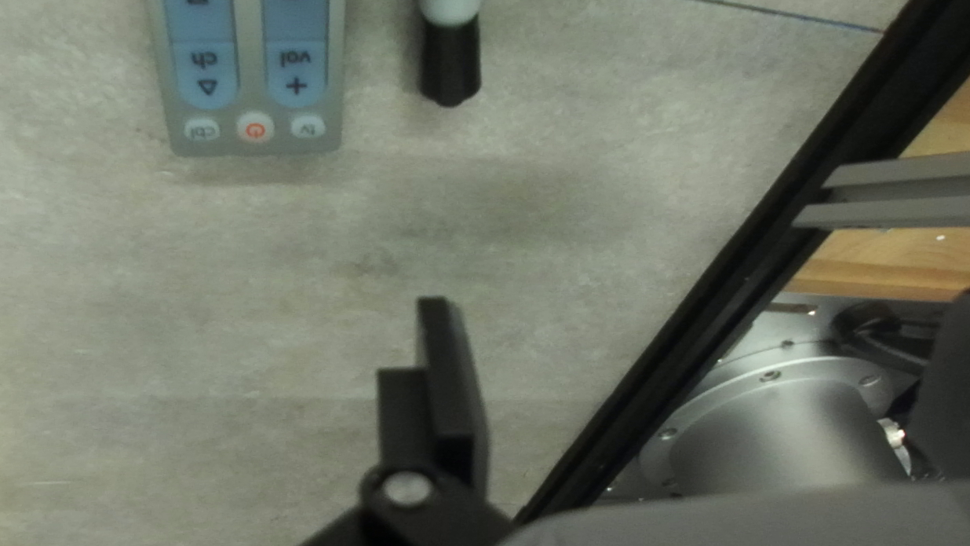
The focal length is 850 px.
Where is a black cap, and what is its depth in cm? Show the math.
Pixel: (450, 42)
Edges: (449, 27), (451, 106)
Span in pixels = √((451 - 449)² + (106 - 27)²) = 79 px
Real span ≈ 2.2 cm
Distance from the camera = focal length · real span / span in pixels = 850 · 2.2 / 79 = 23.7 cm
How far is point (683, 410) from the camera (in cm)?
40.5
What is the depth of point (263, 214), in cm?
28.1
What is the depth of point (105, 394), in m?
0.347
